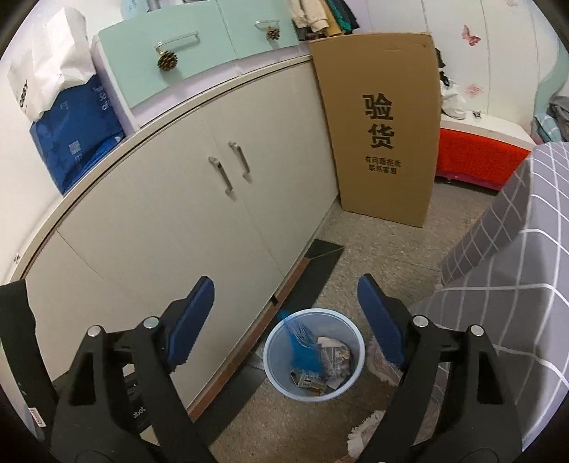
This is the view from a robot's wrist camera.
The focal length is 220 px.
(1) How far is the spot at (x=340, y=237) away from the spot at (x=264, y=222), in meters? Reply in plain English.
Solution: In the real scene, the spot at (x=340, y=237) and the spot at (x=264, y=222) are separated by 0.473 meters, point to point.
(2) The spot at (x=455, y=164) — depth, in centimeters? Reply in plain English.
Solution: Looking through the camera, the spot at (x=455, y=164) is about 89.6 centimeters away.
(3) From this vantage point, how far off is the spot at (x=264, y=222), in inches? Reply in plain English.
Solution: Along the camera's viewing axis, the spot at (x=264, y=222) is 26.4 inches out.
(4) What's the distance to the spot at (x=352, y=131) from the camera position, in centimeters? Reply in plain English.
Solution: The spot at (x=352, y=131) lies at roughly 78.1 centimeters from the camera.
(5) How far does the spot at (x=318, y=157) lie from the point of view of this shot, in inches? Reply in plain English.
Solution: The distance between the lens and the spot at (x=318, y=157) is 33.5 inches.
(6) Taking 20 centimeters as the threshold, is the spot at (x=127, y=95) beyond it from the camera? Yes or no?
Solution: Yes
